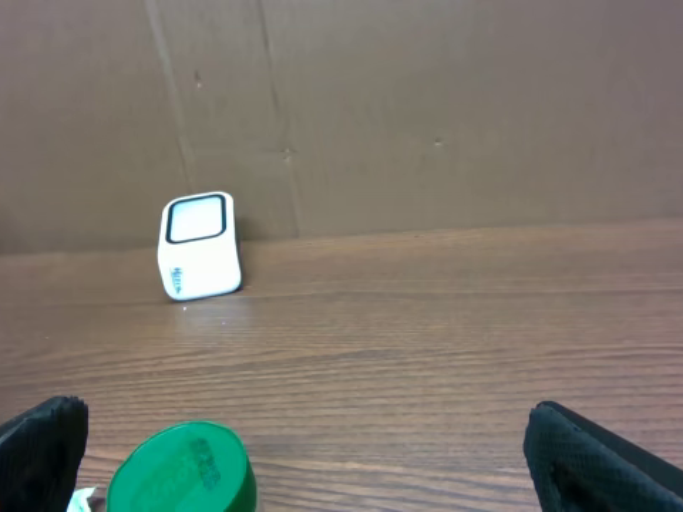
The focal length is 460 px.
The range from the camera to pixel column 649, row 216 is 59.3cm.
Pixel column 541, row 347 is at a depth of 39.3cm.
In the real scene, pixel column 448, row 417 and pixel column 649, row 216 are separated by 43.0cm, point to point.
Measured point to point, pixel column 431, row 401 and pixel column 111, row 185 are 56.0cm apart.
